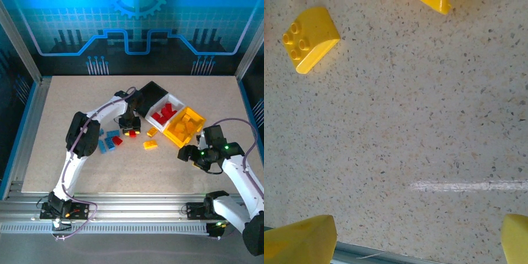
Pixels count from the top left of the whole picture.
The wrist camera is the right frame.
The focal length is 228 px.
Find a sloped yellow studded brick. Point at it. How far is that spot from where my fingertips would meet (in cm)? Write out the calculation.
Where the fingertips would meet: pixel (418, 226), depth ≈ 9.3 cm
Sloped yellow studded brick: pixel (309, 39), depth ≈ 19.9 cm
Ahead = object depth - fingertip depth = 19.9 - 9.3 = 10.6 cm
Right of the fingertips ≈ -9.4 cm
Down from the fingertips ≈ -12.4 cm
Distance = sqrt(ahead^2 + right^2 + down^2) = sqrt(10.6^2 + (-9.4)^2 + (-12.4)^2) = 18.8 cm
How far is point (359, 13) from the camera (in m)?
0.189
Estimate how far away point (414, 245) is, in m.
0.235
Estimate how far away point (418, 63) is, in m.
0.177
